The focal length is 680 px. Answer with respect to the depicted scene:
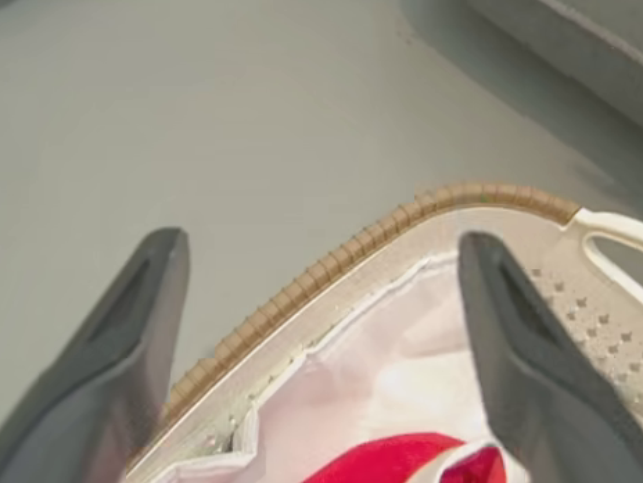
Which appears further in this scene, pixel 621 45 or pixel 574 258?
pixel 621 45

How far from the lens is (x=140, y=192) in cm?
51.4

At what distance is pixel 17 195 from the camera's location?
1.676ft

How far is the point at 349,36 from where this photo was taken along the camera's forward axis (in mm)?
594

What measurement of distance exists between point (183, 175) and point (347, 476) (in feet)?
0.99

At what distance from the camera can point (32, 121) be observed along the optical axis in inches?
21.44

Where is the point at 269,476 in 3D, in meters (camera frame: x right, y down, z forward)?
(-0.026, 0.120, 0.337)

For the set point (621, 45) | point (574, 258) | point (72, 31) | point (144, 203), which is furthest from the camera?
point (72, 31)

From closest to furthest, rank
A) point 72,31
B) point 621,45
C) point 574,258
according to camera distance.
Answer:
point 574,258 < point 621,45 < point 72,31

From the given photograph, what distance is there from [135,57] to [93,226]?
0.555 feet

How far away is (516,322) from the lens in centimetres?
9.4

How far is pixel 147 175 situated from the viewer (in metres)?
0.52

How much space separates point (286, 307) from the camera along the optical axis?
0.32 meters

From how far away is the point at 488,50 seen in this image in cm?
58.5

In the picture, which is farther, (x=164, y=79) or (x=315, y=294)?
(x=164, y=79)

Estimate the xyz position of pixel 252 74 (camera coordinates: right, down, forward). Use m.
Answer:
(-0.058, -0.142, 0.573)

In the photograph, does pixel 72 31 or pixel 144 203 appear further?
pixel 72 31

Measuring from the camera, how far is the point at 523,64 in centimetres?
57.7

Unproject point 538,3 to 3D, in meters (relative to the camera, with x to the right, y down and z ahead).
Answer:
(0.136, -0.149, 0.424)

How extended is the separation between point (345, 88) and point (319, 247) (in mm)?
153

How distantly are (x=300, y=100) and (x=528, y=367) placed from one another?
492 mm

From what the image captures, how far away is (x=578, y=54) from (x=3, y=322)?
0.42 metres

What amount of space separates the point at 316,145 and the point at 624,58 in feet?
0.76
